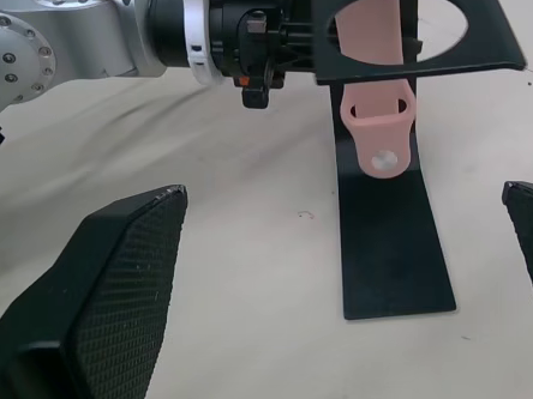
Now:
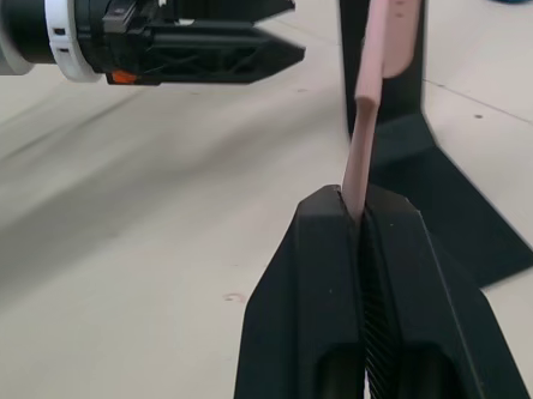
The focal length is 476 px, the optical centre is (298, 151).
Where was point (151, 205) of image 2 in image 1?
[238, 135]
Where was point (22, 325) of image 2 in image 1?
hidden
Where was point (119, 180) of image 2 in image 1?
[209, 114]
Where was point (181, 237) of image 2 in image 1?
[264, 162]
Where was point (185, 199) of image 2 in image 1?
[267, 133]
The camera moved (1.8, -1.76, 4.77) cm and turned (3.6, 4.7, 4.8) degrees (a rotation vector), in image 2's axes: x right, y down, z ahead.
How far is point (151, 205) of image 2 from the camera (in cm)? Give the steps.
Same point in image 1: (238, 135)
Lens distortion: small
With the camera's turn undone = (238, 135) rotated by (-3.6, -4.7, -4.8) degrees = (198, 172)
Shift in x = 198 − 151 = 47 px
Pixels from centre = 198 − 298 = -100 px
Depth = (focal length × move right − pixels from centre × move ahead) ÷ shift = (476 × 1.8 − (-100) × 4.77) ÷ 47 = (856.8 − (-477)) ÷ 47 = 1333.8 ÷ 47 = 28.4 cm
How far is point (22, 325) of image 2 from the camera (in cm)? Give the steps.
Same point in image 1: hidden, so can't triangulate
Estimated depth ≈ 23.1 cm
